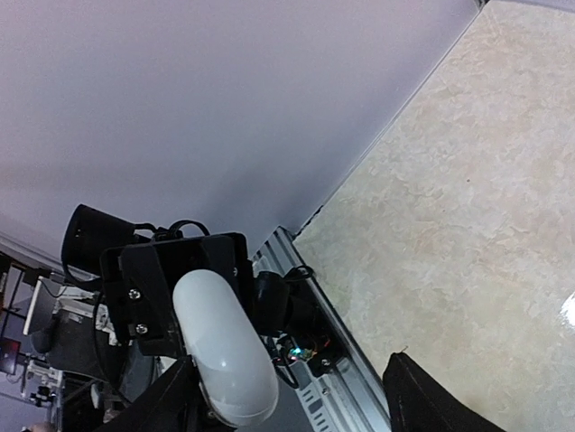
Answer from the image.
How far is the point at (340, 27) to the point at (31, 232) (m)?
roughly 0.674 meters
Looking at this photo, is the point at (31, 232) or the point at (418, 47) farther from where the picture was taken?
The point at (418, 47), it's more distant.
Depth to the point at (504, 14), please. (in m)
Roughly 0.420 meters from the viewpoint.
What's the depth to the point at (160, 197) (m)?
About 0.509 meters from the camera.
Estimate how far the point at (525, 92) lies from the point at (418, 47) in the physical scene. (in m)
I get 0.252 meters.
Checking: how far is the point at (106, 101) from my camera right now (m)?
Depth: 0.389 meters.
